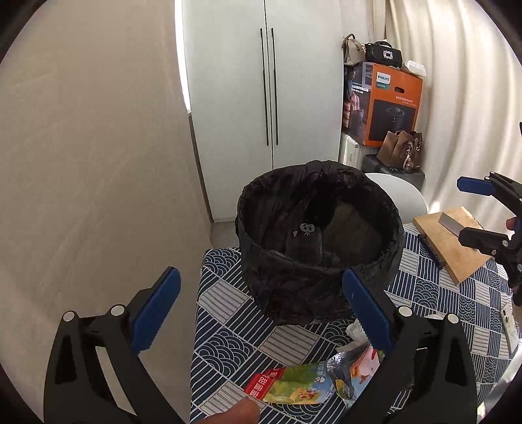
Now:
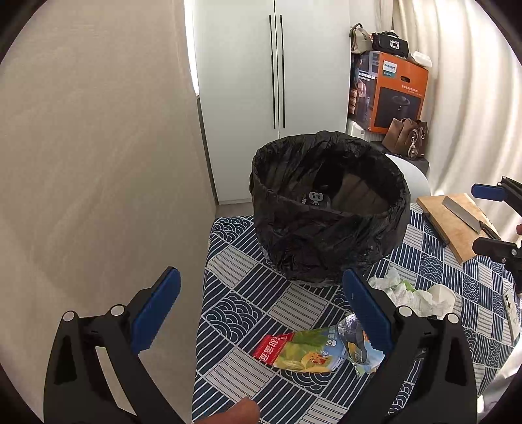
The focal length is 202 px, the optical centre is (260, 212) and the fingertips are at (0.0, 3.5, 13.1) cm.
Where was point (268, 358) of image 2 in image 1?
[258, 394]
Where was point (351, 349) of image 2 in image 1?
[339, 386]
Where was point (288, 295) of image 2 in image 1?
[278, 330]
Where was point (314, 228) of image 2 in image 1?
[299, 283]
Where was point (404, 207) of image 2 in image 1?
[396, 251]
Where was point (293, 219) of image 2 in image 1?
[278, 273]
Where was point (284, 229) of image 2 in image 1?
[270, 282]
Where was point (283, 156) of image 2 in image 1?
[272, 190]
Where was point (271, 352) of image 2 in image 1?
[261, 389]
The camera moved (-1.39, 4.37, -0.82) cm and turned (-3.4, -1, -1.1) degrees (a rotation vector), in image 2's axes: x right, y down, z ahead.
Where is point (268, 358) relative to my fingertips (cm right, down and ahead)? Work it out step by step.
In image 1: (258, 394)
Lens distortion: too large to triangulate
Depth ≈ 20.0 cm
Right of the camera ≈ 1.1 cm
Down from the camera ≈ 18.1 cm
Offset = (right, down, depth) − fingertips = (1.1, 18.1, 20.0) − (0.0, 3.5, 13.1) = (1.1, 14.6, 6.9) cm
Between the fingers? no
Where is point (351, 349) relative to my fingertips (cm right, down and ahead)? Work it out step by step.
In image 1: (339, 386)
Lens distortion: too large to triangulate
Depth ≈ 18.8 cm
Right of the camera ≈ 11.4 cm
Down from the camera ≈ 17.1 cm
Offset = (right, down, depth) − fingertips = (11.4, 17.1, 18.8) − (0.0, 3.5, 13.1) = (11.4, 13.6, 5.7) cm
Between the fingers? no
